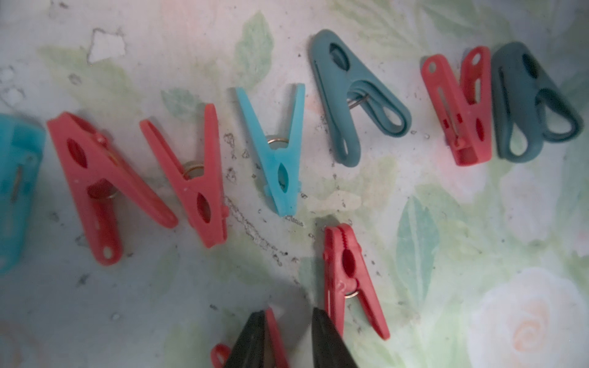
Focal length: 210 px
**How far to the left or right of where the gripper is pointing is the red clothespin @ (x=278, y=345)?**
About 0.5 centimeters to the left.

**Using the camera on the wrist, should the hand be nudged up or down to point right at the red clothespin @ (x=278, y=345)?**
In the picture, down.

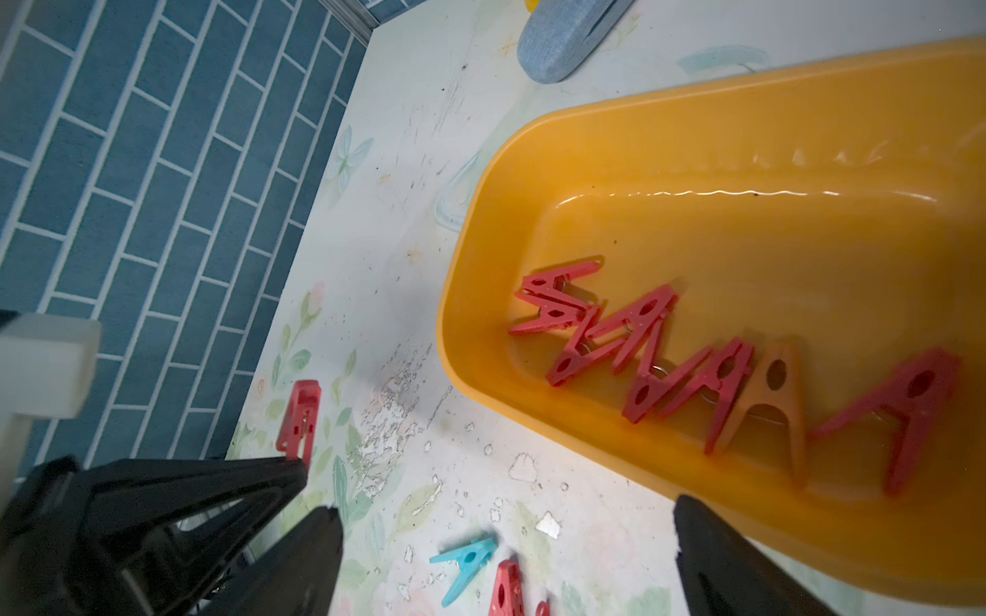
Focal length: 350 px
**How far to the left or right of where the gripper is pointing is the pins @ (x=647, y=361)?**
About 8.5 centimeters to the right.

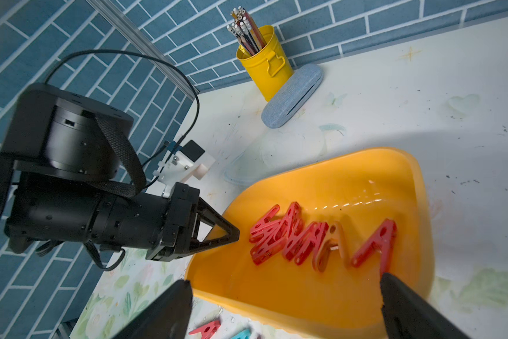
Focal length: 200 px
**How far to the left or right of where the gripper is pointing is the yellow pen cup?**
About 3.0 centimeters to the left.

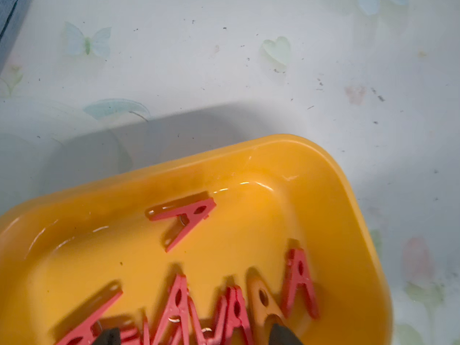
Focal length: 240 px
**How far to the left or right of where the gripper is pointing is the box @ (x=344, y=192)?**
About 10.3 centimeters to the right.

